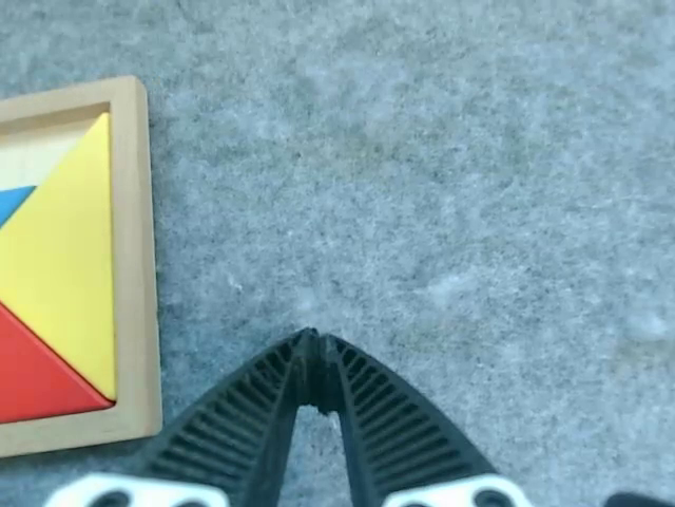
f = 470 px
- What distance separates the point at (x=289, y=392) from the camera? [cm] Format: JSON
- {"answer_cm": 10.4}
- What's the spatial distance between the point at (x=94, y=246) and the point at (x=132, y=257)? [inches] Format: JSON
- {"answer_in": 0.5}
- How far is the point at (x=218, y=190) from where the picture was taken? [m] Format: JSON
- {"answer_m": 0.161}
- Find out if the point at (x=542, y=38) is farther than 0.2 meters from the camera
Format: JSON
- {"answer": false}
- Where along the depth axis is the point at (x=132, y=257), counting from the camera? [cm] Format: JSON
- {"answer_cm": 15.0}
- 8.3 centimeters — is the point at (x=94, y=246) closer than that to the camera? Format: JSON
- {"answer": false}
